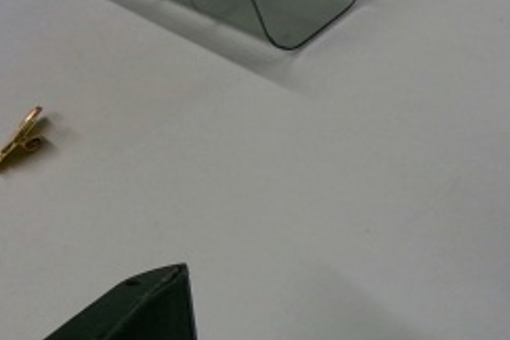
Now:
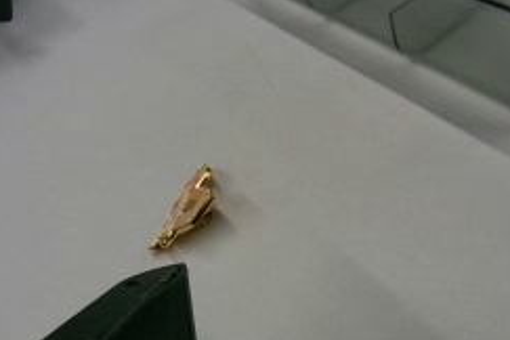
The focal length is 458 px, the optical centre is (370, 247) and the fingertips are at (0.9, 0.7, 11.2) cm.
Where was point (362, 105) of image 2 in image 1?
[172, 57]
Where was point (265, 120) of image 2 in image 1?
[97, 74]
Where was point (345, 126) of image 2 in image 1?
[157, 72]
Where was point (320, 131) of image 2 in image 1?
[137, 77]
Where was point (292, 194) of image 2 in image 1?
[107, 122]
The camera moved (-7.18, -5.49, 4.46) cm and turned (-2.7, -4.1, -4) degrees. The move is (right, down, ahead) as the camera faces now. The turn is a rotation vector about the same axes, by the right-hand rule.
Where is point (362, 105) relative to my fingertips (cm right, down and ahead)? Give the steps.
In image 1: (172, 57)
Lens distortion: small
Corrected for the turn = (172, 57) rotated by (2.7, 4.1, 4) degrees = (220, 24)
Disparity in x = 220 - 362 = -142 px
Pixels from centre = 220 - 370 = -150 px
Depth = (focal length * move right - pixels from centre * move ahead) / disparity = (458 * (-7.18) - (-150) * 4.46) / (-142) = (-3288.44 - (-669)) / (-142) = -2619.44 / (-142) = 18.4 cm
Right of the camera = (x - centre x) * depth / focal length = (362 - 370) * 18.4 / 458 = -0.3 cm
Down from the camera = (y - centre y) * depth / focal length = (105 - 247) * 18.4 / 458 = -5.7 cm
Offset = (right, down, depth) - fingertips = (-0.3, -5.7, 18.4) - (0.9, 0.7, 11.2) = (-1.2, -6.4, 7.2) cm
Between the fingers? no
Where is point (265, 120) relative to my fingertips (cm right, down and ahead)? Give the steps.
In image 1: (97, 74)
Lens distortion: small
Corrected for the turn = (97, 74) rotated by (2.7, 4.1, 4) degrees = (148, 39)
Disparity in x = 148 - 265 = -117 px
Pixels from centre = 148 - 370 = -222 px
Depth = (focal length * move right - pixels from centre * move ahead) / disparity = (458 * (-7.18) - (-222) * 4.46) / (-117) = (-3288.44 - (-990.12)) / (-117) = -2298.32 / (-117) = 19.6 cm
Right of the camera = (x - centre x) * depth / focal length = (265 - 370) * 19.6 / 458 = -4.5 cm
Down from the camera = (y - centre y) * depth / focal length = (120 - 247) * 19.6 / 458 = -5.4 cm
Offset = (right, down, depth) - fingertips = (-4.5, -5.4, 19.6) - (0.9, 0.7, 11.2) = (-5.4, -6.1, 8.4) cm
Between the fingers? no
